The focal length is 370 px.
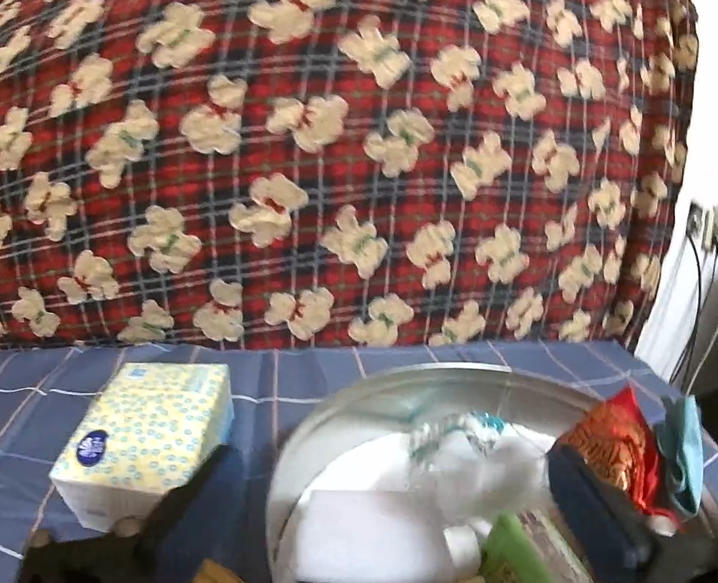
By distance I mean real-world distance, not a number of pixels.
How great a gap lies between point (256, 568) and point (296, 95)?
37.6 centimetres

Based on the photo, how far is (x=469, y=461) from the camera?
18.0 centimetres

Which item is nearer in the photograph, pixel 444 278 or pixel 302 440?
pixel 302 440

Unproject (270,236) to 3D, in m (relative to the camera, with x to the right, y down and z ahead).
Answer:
(-0.090, -0.057, 0.365)

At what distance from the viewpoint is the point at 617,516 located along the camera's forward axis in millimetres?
56

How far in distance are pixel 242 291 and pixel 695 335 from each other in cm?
80.8

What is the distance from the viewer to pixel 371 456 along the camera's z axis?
24.4 cm

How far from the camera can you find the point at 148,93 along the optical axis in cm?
27.2

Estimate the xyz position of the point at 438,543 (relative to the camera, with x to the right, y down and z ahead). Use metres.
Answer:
(0.029, 0.094, 0.112)

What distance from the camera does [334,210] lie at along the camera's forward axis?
14.75 inches

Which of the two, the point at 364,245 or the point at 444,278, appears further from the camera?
the point at 444,278

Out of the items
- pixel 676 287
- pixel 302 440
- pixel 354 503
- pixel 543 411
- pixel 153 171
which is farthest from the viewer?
pixel 676 287

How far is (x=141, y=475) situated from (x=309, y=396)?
190 mm

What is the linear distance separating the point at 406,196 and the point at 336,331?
0.572 ft

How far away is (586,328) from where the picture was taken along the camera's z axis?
0.514 meters

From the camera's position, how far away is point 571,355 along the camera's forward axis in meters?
0.457

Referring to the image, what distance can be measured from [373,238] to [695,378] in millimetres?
892

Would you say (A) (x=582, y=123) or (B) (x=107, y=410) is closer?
(B) (x=107, y=410)

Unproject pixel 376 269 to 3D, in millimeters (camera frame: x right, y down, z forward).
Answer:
(19, -25, 414)

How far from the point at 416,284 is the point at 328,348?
0.129m

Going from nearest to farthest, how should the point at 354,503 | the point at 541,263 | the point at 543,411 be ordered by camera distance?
1. the point at 354,503
2. the point at 543,411
3. the point at 541,263

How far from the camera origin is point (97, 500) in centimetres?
13.9

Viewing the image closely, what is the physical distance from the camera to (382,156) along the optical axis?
0.364 m
